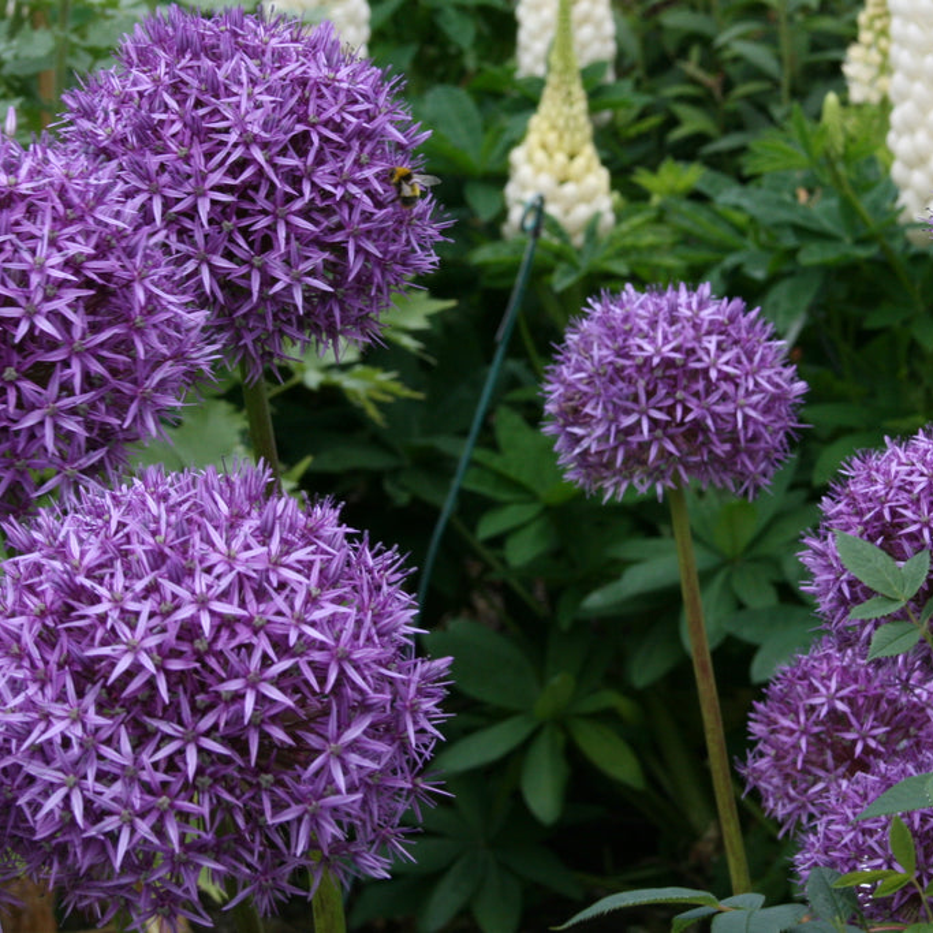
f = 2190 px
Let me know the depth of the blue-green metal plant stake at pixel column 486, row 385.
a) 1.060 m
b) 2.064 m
a
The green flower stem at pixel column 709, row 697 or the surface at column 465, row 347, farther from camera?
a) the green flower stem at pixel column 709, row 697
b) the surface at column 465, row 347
b
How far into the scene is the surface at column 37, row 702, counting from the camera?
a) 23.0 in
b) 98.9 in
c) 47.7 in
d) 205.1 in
a
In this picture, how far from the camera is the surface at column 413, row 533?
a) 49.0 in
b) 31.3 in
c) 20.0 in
a
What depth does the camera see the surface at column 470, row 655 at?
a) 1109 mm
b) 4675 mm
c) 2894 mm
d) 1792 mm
a
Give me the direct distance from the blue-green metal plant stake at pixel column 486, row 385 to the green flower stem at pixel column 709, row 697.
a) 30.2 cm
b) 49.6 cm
a
